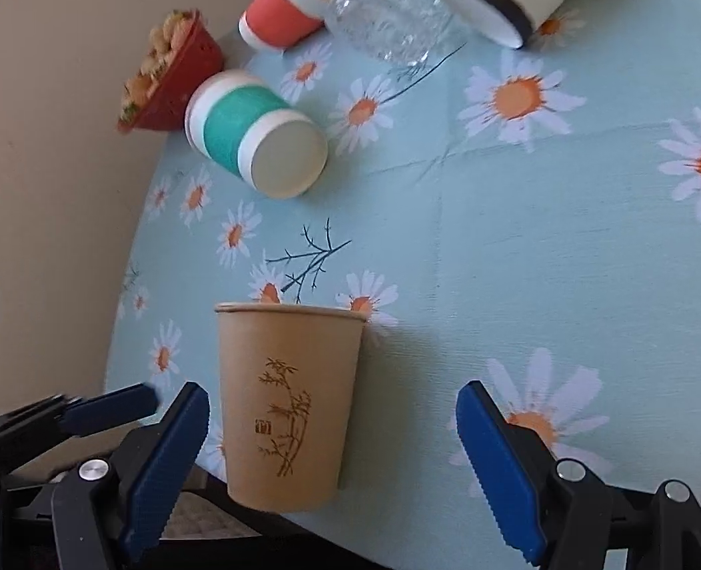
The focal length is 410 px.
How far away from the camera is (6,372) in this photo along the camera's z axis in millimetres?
513

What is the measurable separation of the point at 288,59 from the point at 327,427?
1.059ft

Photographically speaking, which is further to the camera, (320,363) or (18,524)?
(320,363)

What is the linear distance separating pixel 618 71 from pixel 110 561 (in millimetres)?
241

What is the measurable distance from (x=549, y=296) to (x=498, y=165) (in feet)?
0.221

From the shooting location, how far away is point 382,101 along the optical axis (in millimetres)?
240

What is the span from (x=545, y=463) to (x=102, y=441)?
0.827 meters

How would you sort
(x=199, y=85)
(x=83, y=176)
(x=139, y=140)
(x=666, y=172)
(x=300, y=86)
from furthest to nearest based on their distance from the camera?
(x=139, y=140) > (x=83, y=176) > (x=199, y=85) > (x=300, y=86) > (x=666, y=172)

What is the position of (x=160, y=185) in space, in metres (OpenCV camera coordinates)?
(-0.236, -0.125, 0.460)

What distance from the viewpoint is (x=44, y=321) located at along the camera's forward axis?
0.578 metres

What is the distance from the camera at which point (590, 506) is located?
0.063 metres

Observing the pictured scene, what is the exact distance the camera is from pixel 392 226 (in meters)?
0.209

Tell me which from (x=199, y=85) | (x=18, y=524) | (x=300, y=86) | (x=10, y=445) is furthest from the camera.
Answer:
(x=199, y=85)

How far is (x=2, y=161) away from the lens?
500 millimetres

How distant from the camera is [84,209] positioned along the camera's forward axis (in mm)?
635

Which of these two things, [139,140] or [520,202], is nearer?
[520,202]

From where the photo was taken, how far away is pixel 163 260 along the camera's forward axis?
0.391 meters

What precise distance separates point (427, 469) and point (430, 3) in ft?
0.782

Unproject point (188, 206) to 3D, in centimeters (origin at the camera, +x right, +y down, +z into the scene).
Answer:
(-16.1, -7.9, 38.3)

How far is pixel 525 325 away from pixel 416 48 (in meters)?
0.174

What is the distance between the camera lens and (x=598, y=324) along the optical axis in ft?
0.434

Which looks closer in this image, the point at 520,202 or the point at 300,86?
the point at 520,202

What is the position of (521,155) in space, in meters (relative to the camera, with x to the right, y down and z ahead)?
(0.079, -0.059, 0.170)
